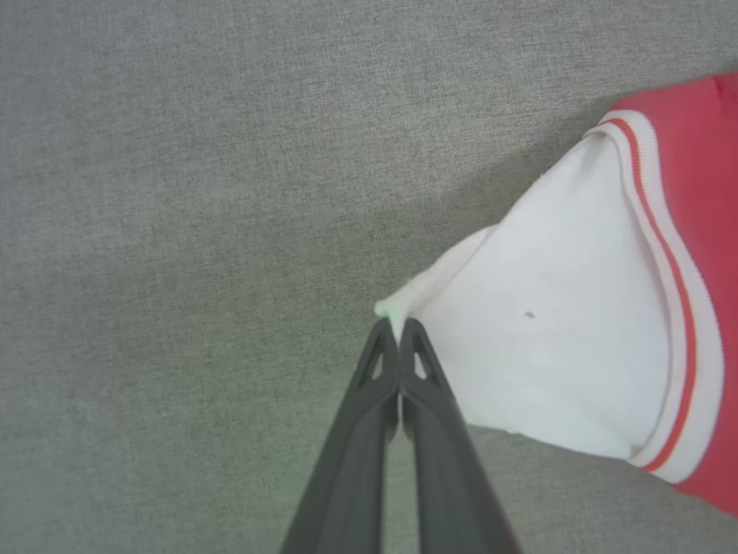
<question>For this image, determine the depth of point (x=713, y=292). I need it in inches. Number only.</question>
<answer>5.5</answer>
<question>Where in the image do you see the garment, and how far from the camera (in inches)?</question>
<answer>(x=575, y=322), 5.5 inches</answer>
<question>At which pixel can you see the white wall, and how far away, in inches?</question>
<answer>not in the image</answer>
